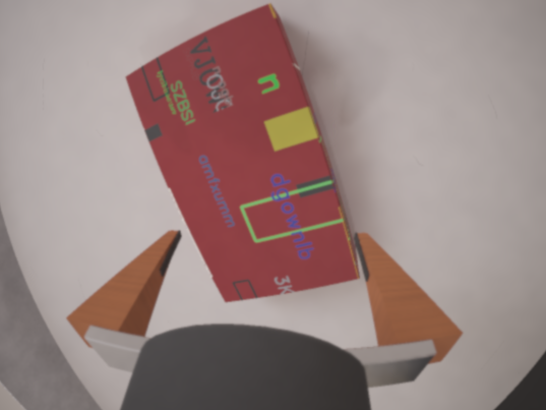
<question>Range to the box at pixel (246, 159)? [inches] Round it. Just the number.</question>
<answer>7</answer>
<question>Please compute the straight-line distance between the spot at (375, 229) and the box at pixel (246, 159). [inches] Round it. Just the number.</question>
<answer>4</answer>
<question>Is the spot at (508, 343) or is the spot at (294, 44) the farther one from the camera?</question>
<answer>spot at (508, 343)</answer>
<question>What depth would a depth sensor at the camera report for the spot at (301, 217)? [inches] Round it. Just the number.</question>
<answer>7</answer>
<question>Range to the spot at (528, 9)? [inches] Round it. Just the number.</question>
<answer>5</answer>
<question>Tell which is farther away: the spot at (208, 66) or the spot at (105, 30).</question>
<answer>spot at (105, 30)</answer>
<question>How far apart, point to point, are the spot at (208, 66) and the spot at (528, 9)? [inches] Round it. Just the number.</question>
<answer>9</answer>
